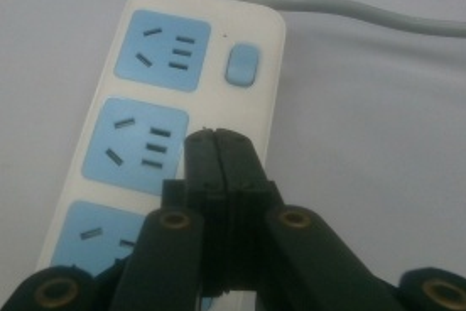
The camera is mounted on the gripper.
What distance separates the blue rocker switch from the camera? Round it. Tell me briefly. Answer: It's roughly 6 inches from the lens.
